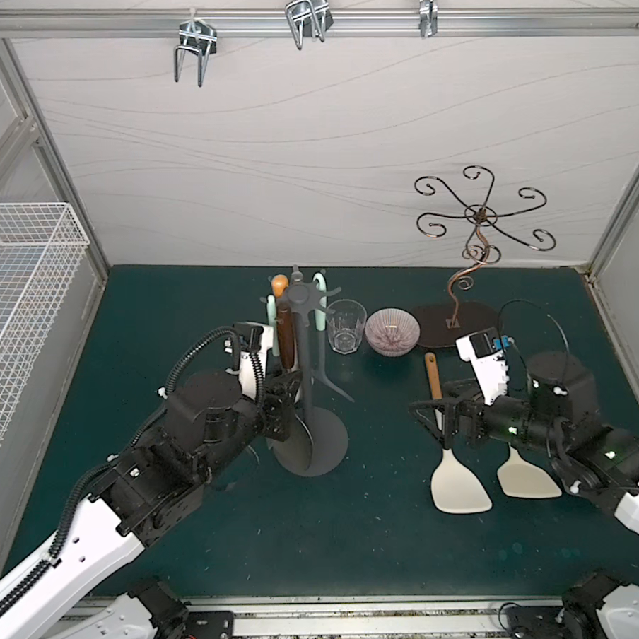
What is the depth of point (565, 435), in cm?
56.8
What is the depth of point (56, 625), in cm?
45.4
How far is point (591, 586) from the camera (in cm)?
68.3
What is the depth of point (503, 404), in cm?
65.0
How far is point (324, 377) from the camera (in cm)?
83.0
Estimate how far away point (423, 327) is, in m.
1.051
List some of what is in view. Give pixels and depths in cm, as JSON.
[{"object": "clear drinking glass", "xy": [346, 324], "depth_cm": 108.8}, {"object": "pink striped bowl", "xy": [393, 331], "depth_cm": 110.4}]
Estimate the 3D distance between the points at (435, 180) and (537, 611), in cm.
70.6
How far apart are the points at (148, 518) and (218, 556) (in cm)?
40.6
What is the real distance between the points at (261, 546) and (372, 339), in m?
0.447
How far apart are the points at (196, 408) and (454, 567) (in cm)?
55.8
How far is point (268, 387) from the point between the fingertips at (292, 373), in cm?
8.9
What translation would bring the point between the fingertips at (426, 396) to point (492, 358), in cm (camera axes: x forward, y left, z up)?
-9.2, -6.6, 6.3
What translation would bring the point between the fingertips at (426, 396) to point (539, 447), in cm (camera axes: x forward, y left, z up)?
-12.5, -11.2, -4.1
